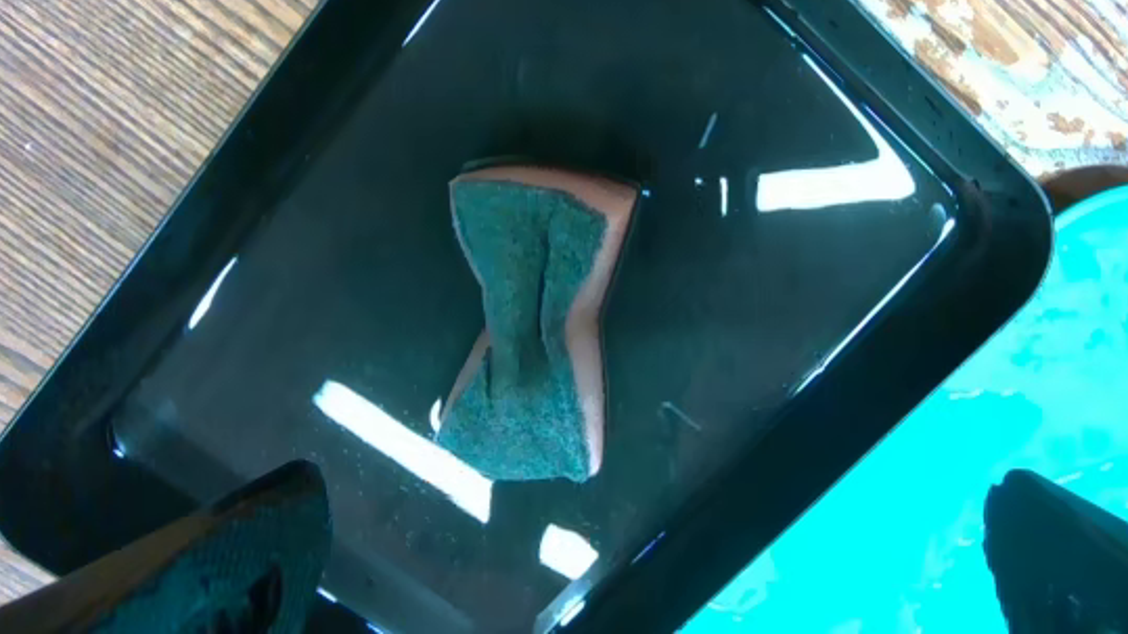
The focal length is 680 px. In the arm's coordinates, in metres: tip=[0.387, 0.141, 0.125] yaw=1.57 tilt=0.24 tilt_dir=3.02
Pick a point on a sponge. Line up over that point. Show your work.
Sponge: pixel (538, 216)
Where the gripper would land: (646, 275)
Gap right in the picture: about -0.030 m
Gap up in the picture: about 0.023 m
Picture right, in the arm's axes = (cos(yaw), sin(yaw)) = (cos(1.57), sin(1.57)) = (0.001, 1.000)
Picture up, in the arm's axes = (-sin(yaw), cos(yaw)) = (-1.000, 0.001)
Move = gap right * picture right + gap up * picture up = -0.030 * (0.001, 1.000) + 0.023 * (-1.000, 0.001) = (-0.023, -0.030) m
Target = tip + move = (0.387, 0.141) + (-0.023, -0.030) = (0.364, 0.111) m
Length of the move = sqrt((-0.023)^2 + (-0.030)^2) = 0.038 m
Lined up before the move (within 0.02 m)? 0.038 >= 0.02, so no
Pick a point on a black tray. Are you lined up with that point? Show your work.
Black tray: pixel (599, 26)
Where the gripper would land: (646, 275)
Gap right in the picture: about -0.014 m
Gap up in the picture: about 0.077 m
Picture right, in the arm's axes = (cos(yaw), sin(yaw)) = (cos(1.57), sin(1.57)) = (0.001, 1.000)
Picture up, in the arm's axes = (-sin(yaw), cos(yaw)) = (-1.000, 0.001)
Move = gap right * picture right + gap up * picture up = -0.014 * (0.001, 1.000) + 0.077 * (-1.000, 0.001) = (-0.077, -0.014) m
Target = tip + move = (0.387, 0.141) + (-0.077, -0.014) = (0.310, 0.127) m
Length of the move = sqrt((-0.077)^2 + (-0.014)^2) = 0.078 m
Lined up (within 0.02 m)? 0.078 >= 0.02, so no
